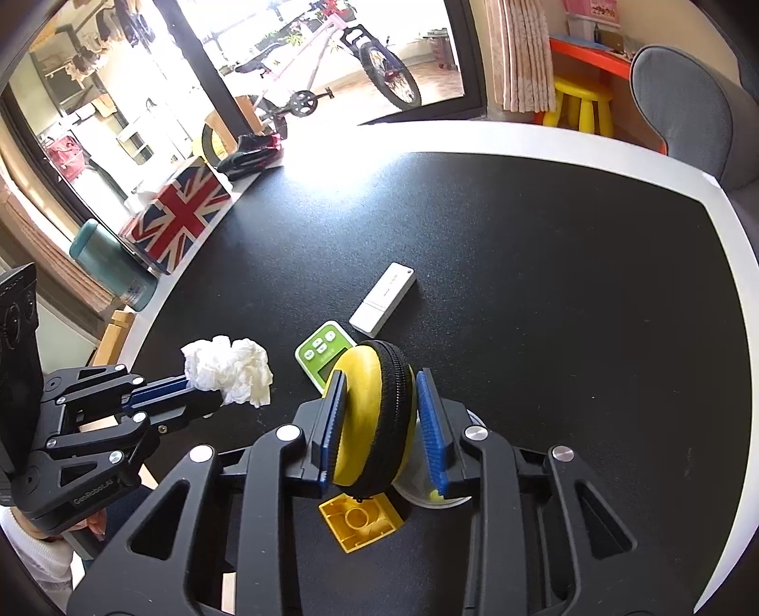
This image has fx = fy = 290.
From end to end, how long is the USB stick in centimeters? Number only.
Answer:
5.8
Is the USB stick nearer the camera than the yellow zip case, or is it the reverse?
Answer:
yellow zip case
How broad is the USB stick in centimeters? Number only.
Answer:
2.2
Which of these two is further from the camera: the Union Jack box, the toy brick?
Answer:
Union Jack box
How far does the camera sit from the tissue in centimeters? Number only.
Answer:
12.9
